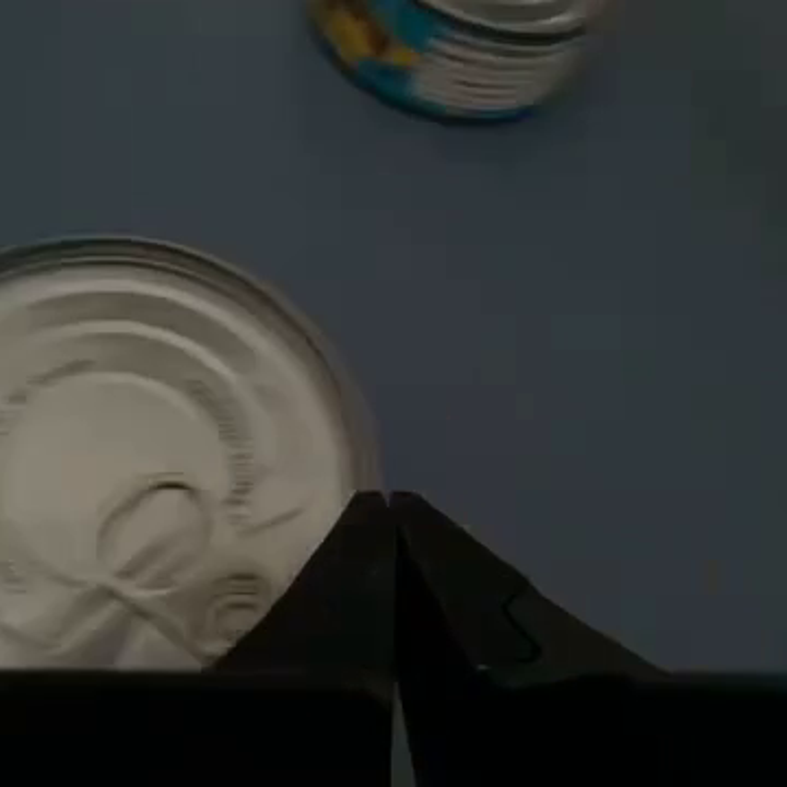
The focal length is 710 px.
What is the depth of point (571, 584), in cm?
15.7
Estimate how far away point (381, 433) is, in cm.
16.1
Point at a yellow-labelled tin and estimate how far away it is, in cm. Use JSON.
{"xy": [466, 51], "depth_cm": 17.7}
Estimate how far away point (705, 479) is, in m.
0.174
